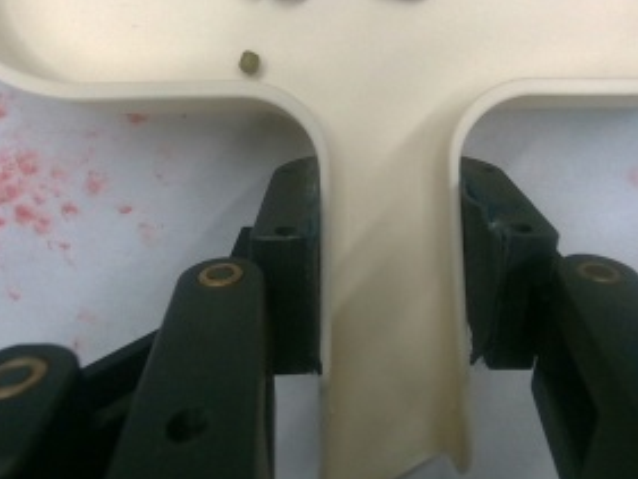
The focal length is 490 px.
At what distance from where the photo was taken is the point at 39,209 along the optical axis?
0.119 metres

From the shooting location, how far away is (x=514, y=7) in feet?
0.315

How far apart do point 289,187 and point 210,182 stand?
3.4 cm

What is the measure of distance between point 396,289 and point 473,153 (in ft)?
0.106

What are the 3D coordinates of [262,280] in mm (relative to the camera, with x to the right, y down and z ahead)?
(-8, 6, 70)

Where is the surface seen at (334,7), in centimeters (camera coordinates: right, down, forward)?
(0.3, -4.8, 10.0)

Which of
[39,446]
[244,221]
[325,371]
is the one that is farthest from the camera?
[244,221]

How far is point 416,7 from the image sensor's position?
9.9 cm

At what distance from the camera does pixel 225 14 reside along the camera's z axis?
103mm

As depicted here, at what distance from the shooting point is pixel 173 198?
0.115 metres

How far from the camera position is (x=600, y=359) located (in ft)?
0.178

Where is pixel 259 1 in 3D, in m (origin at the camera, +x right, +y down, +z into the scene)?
(-0.012, -0.049, 0.102)

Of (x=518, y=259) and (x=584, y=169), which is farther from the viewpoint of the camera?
(x=584, y=169)

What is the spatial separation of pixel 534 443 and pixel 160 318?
8.9 centimetres

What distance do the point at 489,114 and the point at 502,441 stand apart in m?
0.070

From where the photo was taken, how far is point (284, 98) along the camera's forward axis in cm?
8.7

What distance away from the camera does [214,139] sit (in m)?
0.114

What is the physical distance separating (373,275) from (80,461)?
0.194ft

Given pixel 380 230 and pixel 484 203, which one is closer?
pixel 484 203

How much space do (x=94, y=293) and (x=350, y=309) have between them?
6.0 centimetres

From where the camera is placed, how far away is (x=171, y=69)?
0.341 feet

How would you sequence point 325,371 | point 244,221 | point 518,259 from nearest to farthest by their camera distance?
1. point 518,259
2. point 325,371
3. point 244,221

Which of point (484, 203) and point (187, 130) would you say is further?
point (187, 130)
